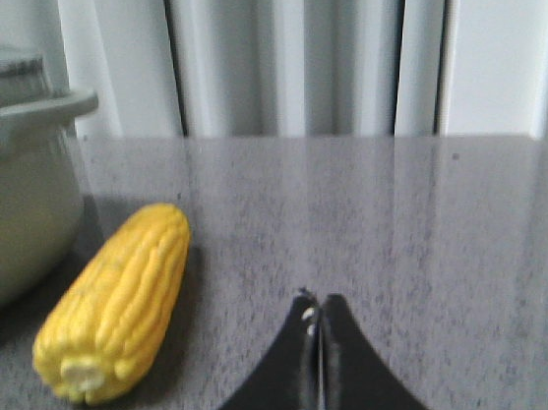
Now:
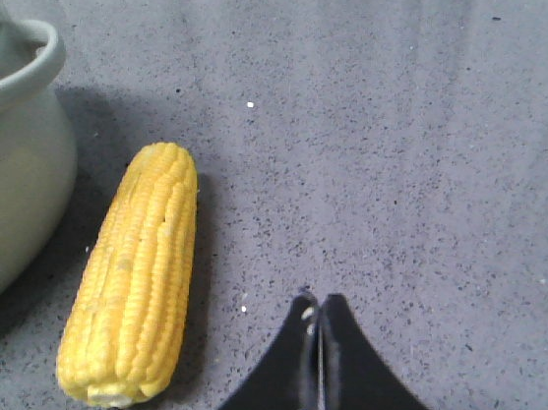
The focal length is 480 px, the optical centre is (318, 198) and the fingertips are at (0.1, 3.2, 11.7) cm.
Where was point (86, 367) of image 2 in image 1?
[67, 330]
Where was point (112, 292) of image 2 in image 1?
[102, 280]
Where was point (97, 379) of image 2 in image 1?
[76, 344]
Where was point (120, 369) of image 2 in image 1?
[99, 338]
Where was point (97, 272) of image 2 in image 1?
[91, 271]
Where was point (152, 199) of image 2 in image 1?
[148, 231]
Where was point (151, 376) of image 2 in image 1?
[128, 351]
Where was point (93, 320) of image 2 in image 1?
[80, 299]
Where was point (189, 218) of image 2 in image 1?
[180, 253]
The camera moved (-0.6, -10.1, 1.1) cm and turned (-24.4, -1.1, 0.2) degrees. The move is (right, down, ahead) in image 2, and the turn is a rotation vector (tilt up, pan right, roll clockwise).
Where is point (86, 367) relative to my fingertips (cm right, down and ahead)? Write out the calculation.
Same point in image 1: (67, 330)
Lens distortion: small
With the camera's turn undone = (67, 330) rotated by (24.4, 1.1, -0.2) degrees = (85, 122)
Shift in y = 122 - 367 = -245 px
Pixels from centre = 122 - 198 = -76 px
Depth = (focal length · move down - pixels from centre · move ahead) / shift = (480 · (-10.1) - (-76) · 1.1) / (-245) = (-4848 - (-83.6)) / (-245) = -4764.4 / (-245) = 19.4 cm
Right of the camera = (x - centre x) · depth / focal length = (86 - 318) · 19.4 / 480 = -9.4 cm
Down from the camera = (y - centre y) · depth / focal length = (367 - 198) · 19.4 / 480 = 6.8 cm
From the fingertips = (right, down, depth) - fingertips = (-9.4, 6.8, 19.4) - (0.1, 3.2, 11.7) = (-9.5, 3.6, 7.7) cm
Between the fingers? no
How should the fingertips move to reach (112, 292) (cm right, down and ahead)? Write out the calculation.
Same point in image 1: (102, 280)
Lens distortion: small
With the camera's turn undone = (102, 280) rotated by (24.4, 1.1, -0.2) degrees = (109, 73)
Shift in y = 73 - 292 = -219 px
Pixels from centre = 73 - 198 = -125 px
Depth = (focal length · move down - pixels from centre · move ahead) / shift = (480 · (-10.1) - (-125) · 1.1) / (-219) = (-4848 - (-137.5)) / (-219) = -4710.5 / (-219) = 21.5 cm
Right of the camera = (x - centre x) · depth / focal length = (112 - 318) · 21.5 / 480 = -9.2 cm
Down from the camera = (y - centre y) · depth / focal length = (292 - 198) · 21.5 / 480 = 4.2 cm
From the fingertips = (right, down, depth) - fingertips = (-9.2, 4.2, 21.5) - (0.1, 3.2, 11.7) = (-9.3, 1.0, 9.8) cm
Between the fingers? no
